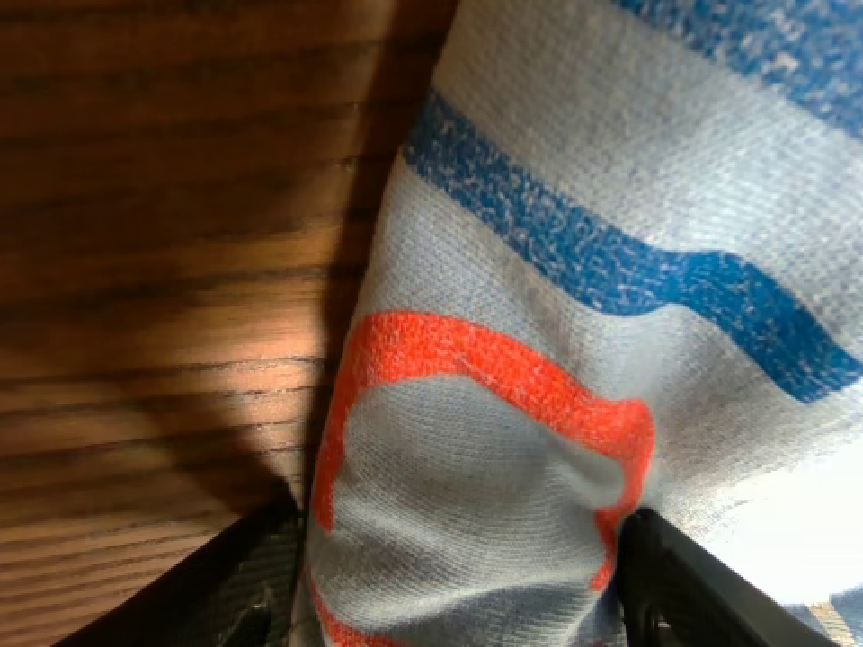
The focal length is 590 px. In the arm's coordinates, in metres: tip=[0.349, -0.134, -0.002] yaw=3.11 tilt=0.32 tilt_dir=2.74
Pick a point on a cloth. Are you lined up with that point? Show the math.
Cloth: pixel (693, 324)
Spot straight below the gripper: (454, 531)
Offset right in the picture ≈ 0.027 m
Offset up in the picture ≈ 0.042 m
Picture right, in the arm's axes = (cos(yaw), sin(yaw)) = (cos(3.11), sin(3.11)) = (-1.000, 0.032)
Picture up, in the arm's axes = (-sin(yaw), cos(yaw)) = (-0.032, -1.000)
Move = offset right · picture right + offset up · picture up = 0.027 · (-1.000, 0.032) + 0.042 · (-0.032, -1.000) = (-0.028, -0.041) m
Goal = tip + move = (0.349, -0.134) + (-0.028, -0.041) = (0.321, -0.175) m
Length of the move = √((-0.028)² + (-0.041)²) = 0.050 m
Lined up (within 0.02 m)? 0.050 ≥ 0.02, so no
